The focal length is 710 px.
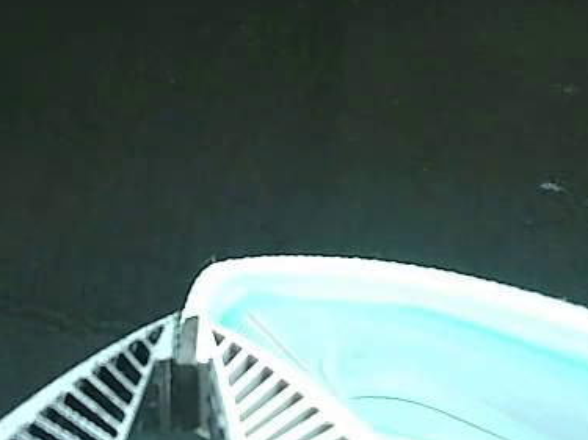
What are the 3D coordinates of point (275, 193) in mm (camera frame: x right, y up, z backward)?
(-10, 14, -369)

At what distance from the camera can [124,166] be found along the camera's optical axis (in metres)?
0.396

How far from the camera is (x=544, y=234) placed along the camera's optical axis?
0.332m

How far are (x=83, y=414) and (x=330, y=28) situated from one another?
336 mm

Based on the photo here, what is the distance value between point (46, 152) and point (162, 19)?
109mm

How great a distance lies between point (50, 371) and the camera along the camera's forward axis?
356 millimetres

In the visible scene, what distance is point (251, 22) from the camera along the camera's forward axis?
1.377 ft

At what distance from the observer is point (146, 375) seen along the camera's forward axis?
0.117 meters

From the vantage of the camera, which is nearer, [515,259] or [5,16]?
[515,259]

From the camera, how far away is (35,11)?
460 mm

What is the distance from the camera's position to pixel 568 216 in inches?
13.13

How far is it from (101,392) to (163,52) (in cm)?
34.3

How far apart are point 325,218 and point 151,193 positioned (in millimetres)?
100

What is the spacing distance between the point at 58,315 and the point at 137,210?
69 millimetres

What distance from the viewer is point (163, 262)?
14.43 inches

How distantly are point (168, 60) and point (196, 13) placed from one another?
0.035 meters

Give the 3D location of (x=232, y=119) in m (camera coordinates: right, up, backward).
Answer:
(-0.034, 0.056, -0.394)

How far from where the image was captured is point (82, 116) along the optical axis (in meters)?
0.417

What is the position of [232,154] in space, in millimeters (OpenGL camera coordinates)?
(-33, 36, -385)
